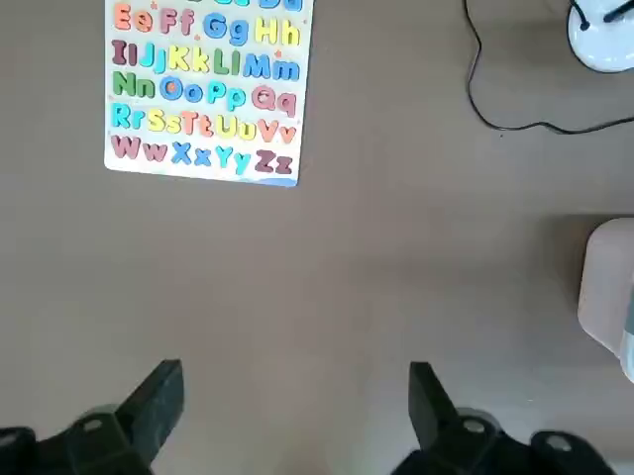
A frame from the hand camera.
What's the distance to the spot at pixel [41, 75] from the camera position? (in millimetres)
571 millimetres
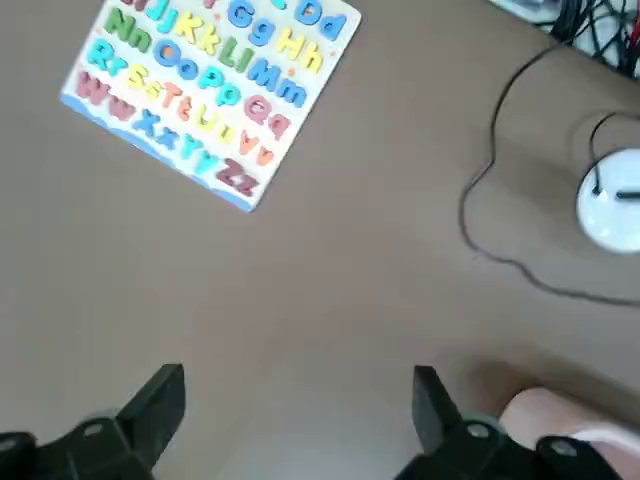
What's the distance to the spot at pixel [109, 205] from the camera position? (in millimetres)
546 millimetres
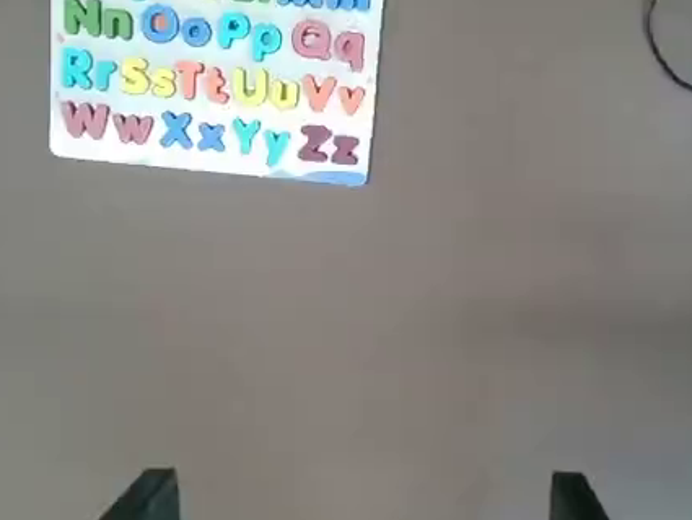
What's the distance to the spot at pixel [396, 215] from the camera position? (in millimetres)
604 millimetres
